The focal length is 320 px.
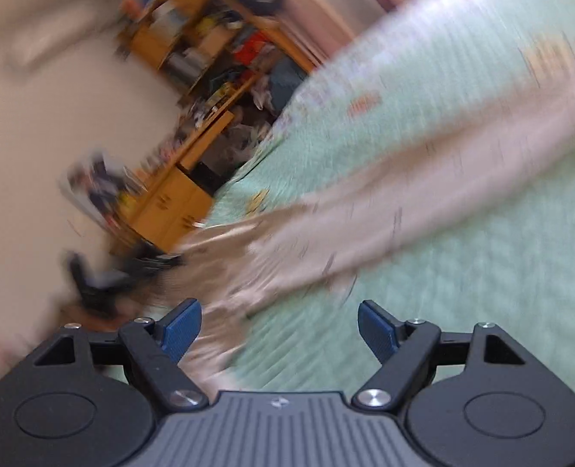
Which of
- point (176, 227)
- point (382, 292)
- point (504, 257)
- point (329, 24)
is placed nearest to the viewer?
point (504, 257)

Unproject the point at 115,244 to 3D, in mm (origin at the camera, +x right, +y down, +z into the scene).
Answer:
(-933, 62, 1568)

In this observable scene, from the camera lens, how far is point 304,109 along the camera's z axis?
98.6 centimetres

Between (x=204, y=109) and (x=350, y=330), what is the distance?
227.8 cm

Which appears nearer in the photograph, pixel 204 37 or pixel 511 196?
pixel 511 196

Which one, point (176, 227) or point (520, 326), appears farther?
point (176, 227)

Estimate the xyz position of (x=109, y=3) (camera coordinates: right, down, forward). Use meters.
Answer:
(-1.644, -2.134, 2.048)

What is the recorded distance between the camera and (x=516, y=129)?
8.48 inches

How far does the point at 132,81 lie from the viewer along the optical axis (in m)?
2.132

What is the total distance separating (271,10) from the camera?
179.8 centimetres

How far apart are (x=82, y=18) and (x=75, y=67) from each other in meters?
0.469

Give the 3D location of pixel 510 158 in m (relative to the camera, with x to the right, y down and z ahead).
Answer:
(0.177, -0.058, 0.204)

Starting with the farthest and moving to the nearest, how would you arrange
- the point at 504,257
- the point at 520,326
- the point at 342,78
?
the point at 342,78 → the point at 504,257 → the point at 520,326

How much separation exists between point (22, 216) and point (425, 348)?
6.707 ft

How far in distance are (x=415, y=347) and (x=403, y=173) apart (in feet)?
0.888

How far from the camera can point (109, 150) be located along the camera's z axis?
6.163 feet

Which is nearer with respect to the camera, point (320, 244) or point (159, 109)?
point (320, 244)

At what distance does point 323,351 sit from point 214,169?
75.46 inches

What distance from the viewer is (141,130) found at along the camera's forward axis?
2.079 metres

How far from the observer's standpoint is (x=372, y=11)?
1.700 m

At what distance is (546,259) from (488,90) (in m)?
0.235

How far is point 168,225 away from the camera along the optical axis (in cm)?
147.1

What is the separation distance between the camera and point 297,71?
2015mm
